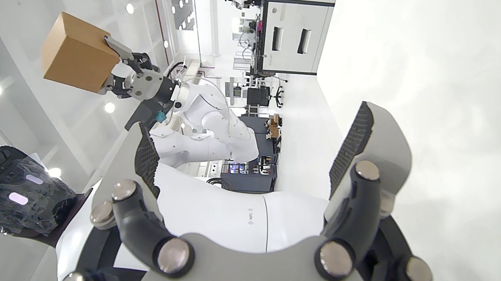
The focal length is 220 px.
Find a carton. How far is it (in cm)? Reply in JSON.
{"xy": [74, 54], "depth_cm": 32.1}
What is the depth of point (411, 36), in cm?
34.2
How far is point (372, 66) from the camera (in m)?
0.46
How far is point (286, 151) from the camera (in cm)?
419.6
